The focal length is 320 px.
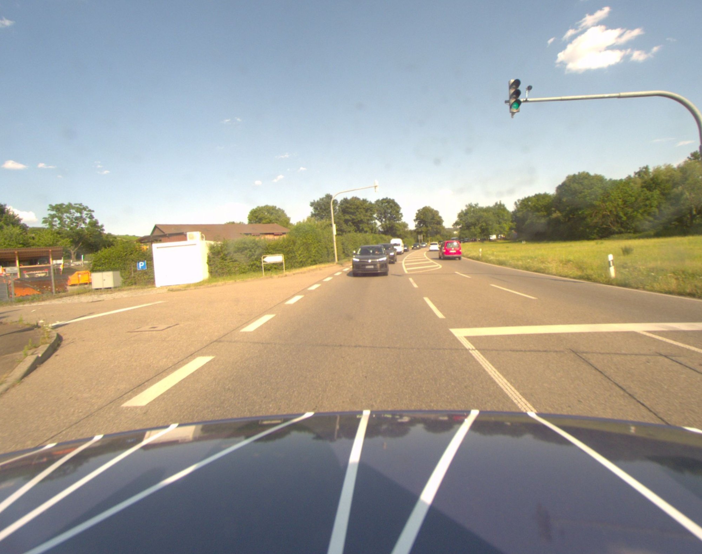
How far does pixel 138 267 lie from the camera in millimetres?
22719

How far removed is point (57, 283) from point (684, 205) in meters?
78.1

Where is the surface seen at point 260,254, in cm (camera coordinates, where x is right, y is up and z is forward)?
(-652, 170, 2362)

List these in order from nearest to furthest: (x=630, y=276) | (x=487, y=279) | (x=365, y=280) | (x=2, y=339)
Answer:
(x=2, y=339), (x=630, y=276), (x=487, y=279), (x=365, y=280)

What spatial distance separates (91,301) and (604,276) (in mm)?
24053

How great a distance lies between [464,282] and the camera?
13276 mm

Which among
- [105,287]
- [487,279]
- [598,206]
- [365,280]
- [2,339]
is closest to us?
[2,339]

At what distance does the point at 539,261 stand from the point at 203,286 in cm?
1965

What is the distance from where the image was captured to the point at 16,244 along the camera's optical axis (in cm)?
4478

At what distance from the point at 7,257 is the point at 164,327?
52589 millimetres

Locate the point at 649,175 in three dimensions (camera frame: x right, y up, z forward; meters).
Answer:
(70.02, 23.75, 69.56)

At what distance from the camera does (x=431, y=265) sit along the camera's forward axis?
2324 cm

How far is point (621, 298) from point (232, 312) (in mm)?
11039

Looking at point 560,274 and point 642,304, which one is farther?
point 560,274

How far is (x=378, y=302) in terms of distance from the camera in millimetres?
9622

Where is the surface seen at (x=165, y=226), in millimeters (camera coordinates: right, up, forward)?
(-28987, 8066, 51490)

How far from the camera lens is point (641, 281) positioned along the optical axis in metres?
9.78

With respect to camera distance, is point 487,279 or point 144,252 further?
point 144,252

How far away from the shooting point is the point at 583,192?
69.2 metres

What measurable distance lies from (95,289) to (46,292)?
2.59m

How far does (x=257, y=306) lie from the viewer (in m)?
10.0

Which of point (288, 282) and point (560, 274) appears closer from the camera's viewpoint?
point (560, 274)

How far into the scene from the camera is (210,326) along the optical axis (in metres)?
7.78
